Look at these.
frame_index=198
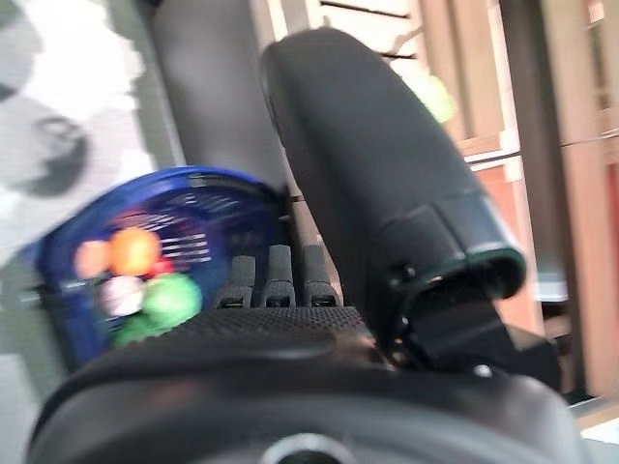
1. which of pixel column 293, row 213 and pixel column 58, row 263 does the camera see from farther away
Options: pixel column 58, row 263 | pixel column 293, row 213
pixel column 293, row 213
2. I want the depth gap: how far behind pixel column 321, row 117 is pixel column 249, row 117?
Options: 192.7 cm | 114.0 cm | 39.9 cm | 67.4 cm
39.9 cm
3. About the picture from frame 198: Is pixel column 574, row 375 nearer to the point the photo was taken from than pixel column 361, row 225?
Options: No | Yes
No
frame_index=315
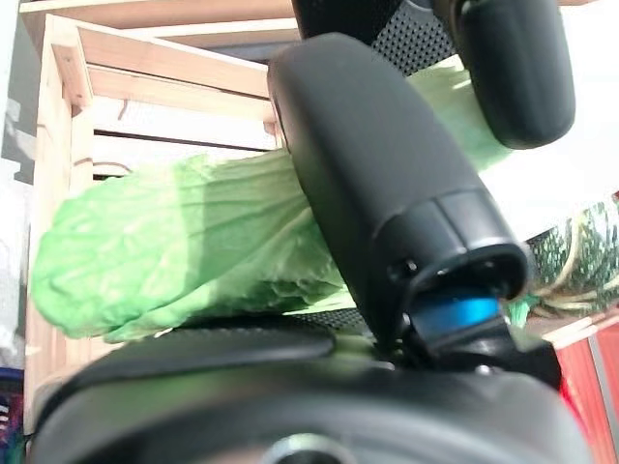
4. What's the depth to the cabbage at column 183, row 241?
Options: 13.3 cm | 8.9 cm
8.9 cm
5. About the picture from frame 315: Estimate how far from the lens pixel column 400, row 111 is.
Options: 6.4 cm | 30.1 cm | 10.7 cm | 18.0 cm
6.4 cm
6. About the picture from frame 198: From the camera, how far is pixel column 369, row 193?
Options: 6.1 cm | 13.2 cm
6.1 cm
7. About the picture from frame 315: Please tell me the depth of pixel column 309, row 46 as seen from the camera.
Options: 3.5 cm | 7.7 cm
7.7 cm
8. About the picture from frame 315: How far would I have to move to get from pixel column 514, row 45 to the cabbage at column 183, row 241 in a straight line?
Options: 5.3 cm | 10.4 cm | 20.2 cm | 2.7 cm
10.4 cm
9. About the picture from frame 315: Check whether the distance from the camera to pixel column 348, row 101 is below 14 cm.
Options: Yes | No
Yes
